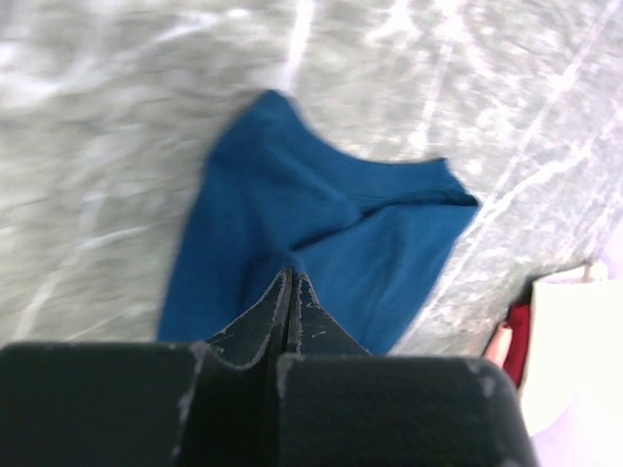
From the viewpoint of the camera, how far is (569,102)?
350 millimetres

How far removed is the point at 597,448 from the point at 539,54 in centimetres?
64.2

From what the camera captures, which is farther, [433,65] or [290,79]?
[433,65]

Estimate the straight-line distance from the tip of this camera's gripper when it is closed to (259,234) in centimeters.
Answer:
6.7

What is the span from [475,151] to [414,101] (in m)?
0.09

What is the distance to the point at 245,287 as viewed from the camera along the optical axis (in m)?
0.22

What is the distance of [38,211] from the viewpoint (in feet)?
0.51

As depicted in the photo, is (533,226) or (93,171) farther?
(533,226)

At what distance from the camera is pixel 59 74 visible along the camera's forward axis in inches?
5.51

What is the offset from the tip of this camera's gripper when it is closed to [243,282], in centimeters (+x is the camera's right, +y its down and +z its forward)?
(-3.2, 0.9, 7.0)

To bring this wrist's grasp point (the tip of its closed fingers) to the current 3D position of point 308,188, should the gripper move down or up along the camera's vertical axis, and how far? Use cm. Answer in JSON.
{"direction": "up", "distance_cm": 4.4}

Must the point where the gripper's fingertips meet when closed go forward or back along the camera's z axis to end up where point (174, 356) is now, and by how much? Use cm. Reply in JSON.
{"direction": "back", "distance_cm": 11.6}

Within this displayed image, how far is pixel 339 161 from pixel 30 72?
0.15 m

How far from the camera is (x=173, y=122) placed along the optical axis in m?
0.17

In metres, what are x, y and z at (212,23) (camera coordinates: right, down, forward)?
(-0.042, -0.090, 0.161)

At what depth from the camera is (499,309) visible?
1.509ft

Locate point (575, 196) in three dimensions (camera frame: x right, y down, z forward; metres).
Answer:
(0.314, -0.047, 0.446)

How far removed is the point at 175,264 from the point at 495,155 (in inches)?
10.61

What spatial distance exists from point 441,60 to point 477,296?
262 millimetres

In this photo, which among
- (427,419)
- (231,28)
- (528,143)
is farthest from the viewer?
(528,143)

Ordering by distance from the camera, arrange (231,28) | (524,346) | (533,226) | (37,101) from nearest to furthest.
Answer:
(37,101)
(231,28)
(533,226)
(524,346)

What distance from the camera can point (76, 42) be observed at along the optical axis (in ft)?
0.46

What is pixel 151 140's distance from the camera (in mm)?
167

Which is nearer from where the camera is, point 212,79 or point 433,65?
point 212,79

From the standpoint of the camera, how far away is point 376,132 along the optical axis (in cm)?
23.6

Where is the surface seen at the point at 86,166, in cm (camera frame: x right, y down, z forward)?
(-9.3, -2.9, 15.7)

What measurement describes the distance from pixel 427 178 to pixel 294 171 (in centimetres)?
11.7
